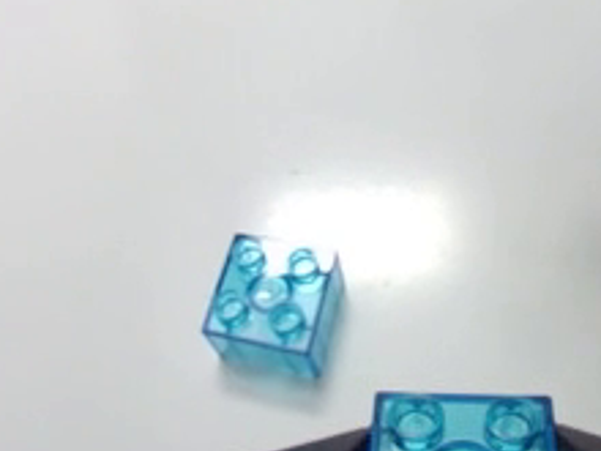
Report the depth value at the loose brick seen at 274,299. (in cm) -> 16.7 centimeters from the camera.
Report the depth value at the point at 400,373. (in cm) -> 16.9 centimeters from the camera.
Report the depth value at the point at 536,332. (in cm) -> 16.8 centimeters from the camera.
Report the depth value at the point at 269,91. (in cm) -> 23.2 centimeters from the camera.
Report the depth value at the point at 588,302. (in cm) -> 17.0 centimeters from the camera.
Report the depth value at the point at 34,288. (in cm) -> 20.5 centimeters from the camera.
